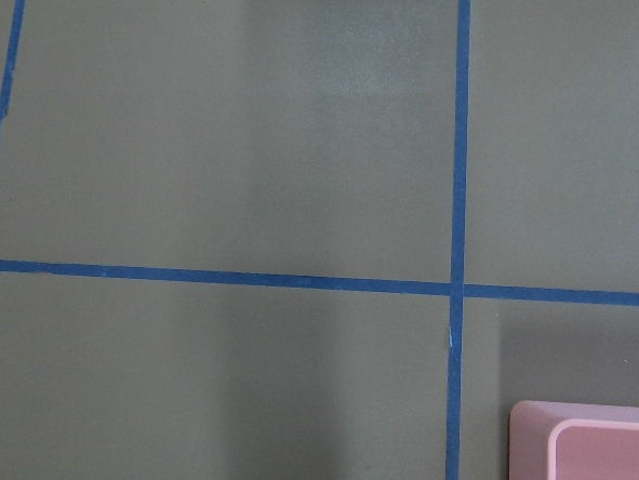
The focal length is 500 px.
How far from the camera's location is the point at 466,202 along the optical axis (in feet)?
1.329

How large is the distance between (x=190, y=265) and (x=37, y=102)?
0.207 meters

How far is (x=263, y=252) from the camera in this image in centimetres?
41.2

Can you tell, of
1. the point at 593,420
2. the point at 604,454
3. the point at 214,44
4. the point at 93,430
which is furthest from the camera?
the point at 214,44

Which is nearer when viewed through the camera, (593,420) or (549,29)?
(593,420)

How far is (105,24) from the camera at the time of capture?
446 mm

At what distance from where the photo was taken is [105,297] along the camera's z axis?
16.42 inches

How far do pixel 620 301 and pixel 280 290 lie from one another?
0.264 meters

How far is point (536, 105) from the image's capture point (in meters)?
0.410

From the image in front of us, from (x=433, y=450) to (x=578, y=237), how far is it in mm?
201

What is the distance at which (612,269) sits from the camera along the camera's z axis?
1.284 feet

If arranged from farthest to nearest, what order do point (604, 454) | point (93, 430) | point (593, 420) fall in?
point (93, 430)
point (604, 454)
point (593, 420)

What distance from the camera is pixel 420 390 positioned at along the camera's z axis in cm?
39.1

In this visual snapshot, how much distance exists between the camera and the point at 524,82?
0.413 metres

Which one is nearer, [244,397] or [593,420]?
[593,420]

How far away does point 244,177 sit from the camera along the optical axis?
420 mm

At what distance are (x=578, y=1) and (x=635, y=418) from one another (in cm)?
32.9

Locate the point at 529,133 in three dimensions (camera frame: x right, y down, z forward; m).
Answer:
(0.171, -0.087, 0.408)

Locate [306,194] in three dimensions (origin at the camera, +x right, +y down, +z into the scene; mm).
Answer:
(-11, -38, 415)

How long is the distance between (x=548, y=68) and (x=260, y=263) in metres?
0.287

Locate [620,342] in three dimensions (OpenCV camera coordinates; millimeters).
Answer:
(230, 78, 385)

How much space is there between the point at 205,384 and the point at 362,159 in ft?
0.733

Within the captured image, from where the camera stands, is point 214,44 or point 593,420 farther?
point 214,44
